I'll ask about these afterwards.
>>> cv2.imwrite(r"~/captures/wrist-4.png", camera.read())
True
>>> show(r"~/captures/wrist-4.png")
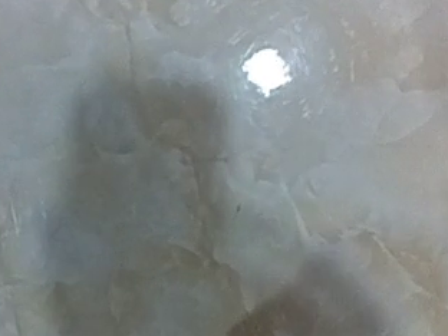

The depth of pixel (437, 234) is 122 mm.
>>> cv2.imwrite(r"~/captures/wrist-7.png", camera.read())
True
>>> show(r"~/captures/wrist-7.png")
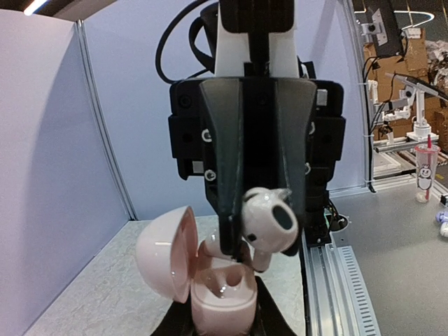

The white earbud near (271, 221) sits 53 mm from the camera.
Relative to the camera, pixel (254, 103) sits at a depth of 115 mm.
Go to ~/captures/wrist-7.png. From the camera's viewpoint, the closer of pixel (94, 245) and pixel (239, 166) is pixel (239, 166).
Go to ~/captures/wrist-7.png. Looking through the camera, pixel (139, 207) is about 1048 mm away.
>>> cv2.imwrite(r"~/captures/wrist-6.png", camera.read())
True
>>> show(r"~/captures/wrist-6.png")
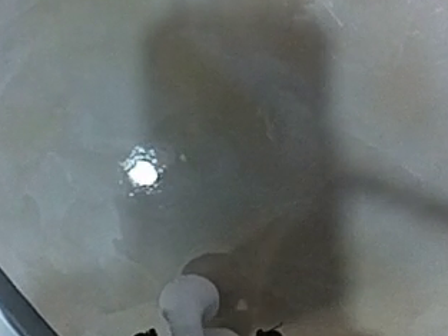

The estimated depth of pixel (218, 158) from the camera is 99 mm.
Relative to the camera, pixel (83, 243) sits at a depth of 112 mm.
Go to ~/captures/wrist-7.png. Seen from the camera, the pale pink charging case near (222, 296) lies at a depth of 64 mm.
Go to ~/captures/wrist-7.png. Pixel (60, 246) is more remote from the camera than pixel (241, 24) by 535 mm.
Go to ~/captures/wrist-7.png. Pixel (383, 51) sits 609 mm from the camera.
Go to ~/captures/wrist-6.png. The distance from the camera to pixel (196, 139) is 99 mm.
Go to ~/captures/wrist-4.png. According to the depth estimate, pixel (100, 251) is 120 mm from the camera.
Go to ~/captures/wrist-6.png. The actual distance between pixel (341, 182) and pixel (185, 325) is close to 45 mm.
